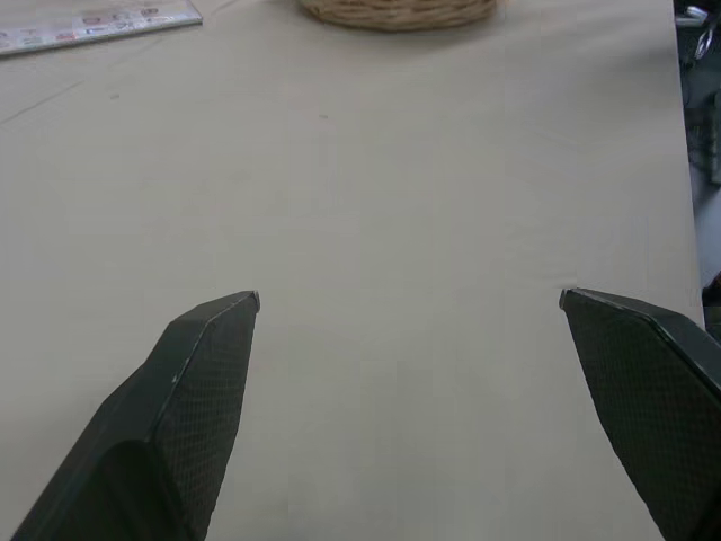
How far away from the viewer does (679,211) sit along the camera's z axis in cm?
25.0

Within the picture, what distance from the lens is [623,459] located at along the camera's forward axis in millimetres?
79

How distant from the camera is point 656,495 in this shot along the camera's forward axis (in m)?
0.070

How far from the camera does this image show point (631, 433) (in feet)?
0.250

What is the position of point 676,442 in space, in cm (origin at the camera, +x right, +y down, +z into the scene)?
(4.7, 2.5, 6.5)

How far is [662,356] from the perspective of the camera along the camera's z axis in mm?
68

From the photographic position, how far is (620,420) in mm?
80

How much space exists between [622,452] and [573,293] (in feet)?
0.111

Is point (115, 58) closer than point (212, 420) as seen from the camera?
No

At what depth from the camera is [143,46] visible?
37.2 centimetres

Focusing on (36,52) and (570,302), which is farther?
(36,52)

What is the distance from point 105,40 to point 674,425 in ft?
1.536

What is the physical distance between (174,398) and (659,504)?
76 millimetres

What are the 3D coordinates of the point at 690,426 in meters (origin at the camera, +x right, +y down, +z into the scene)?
(0.047, 0.022, 0.063)

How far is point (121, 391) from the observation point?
62 mm

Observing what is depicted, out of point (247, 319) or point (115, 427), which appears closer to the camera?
point (115, 427)
